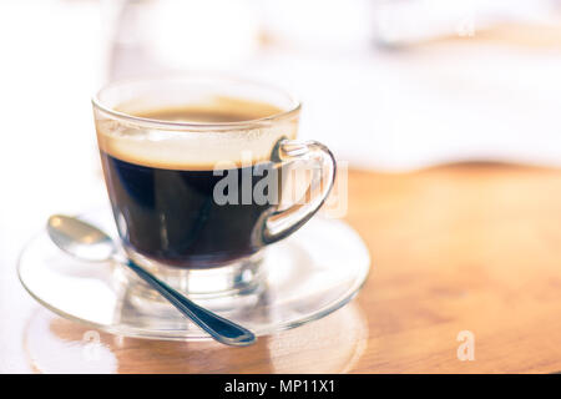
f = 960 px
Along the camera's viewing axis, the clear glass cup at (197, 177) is 369 millimeters out.
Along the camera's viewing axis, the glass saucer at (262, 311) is 365 millimeters out.
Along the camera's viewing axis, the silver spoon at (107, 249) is 392 millimeters out.
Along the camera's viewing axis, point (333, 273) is 396 millimeters out.
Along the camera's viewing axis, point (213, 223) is 379 millimeters out.
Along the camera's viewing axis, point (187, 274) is 383 millimeters out.
